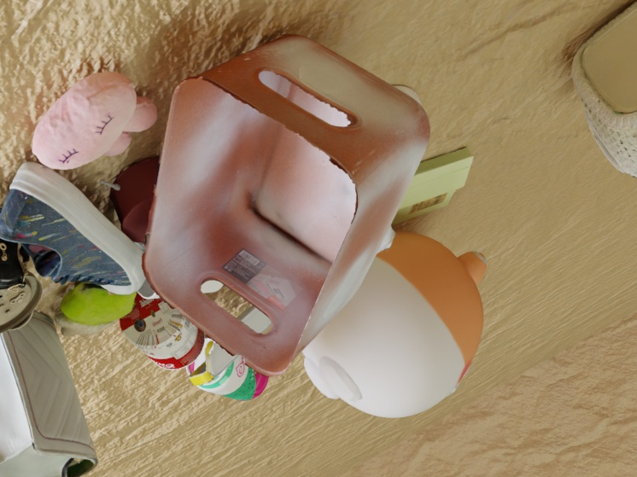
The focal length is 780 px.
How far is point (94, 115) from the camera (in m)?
0.648
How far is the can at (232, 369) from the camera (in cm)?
128.7
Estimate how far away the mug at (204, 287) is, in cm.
93.4
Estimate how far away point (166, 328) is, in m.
1.001
